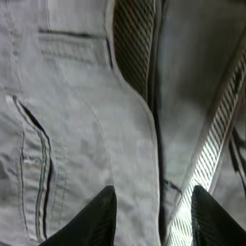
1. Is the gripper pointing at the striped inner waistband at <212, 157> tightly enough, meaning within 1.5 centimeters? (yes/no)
No
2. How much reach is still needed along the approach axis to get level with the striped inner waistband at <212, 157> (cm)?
The approach depth from the fingertips to the striped inner waistband at <212, 157> is about 3.1 centimeters.
